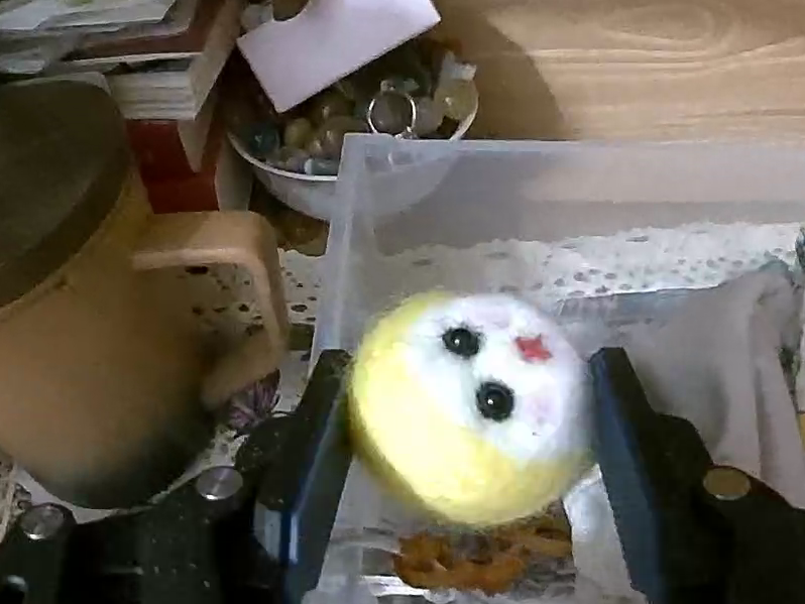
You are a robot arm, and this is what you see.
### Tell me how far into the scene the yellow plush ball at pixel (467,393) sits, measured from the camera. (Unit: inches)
3.8 inches

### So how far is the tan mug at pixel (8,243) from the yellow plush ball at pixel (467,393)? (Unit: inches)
4.0 inches

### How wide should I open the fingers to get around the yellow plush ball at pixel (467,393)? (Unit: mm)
40 millimeters

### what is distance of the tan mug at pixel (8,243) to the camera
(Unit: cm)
10.5 centimeters

